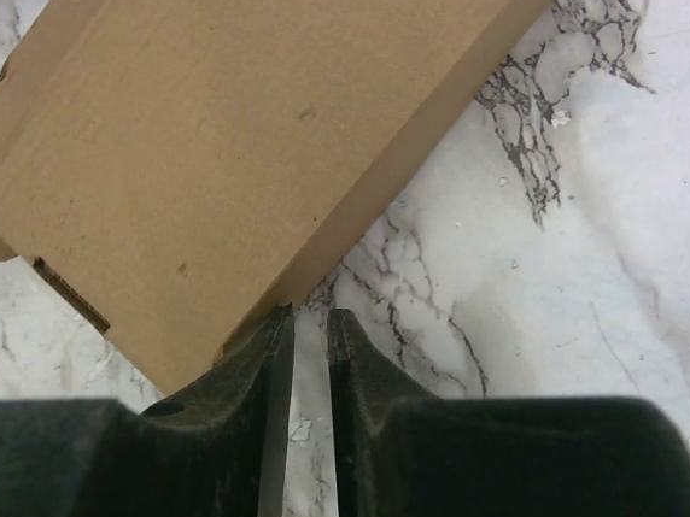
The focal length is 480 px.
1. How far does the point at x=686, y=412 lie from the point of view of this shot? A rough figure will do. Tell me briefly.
Somewhere near 16 cm.
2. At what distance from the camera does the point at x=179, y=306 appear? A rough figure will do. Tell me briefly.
13 cm from the camera.
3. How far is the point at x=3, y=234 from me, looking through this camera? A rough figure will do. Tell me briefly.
Close to 13 cm.
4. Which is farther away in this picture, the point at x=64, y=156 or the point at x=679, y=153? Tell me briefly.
Looks like the point at x=679, y=153.
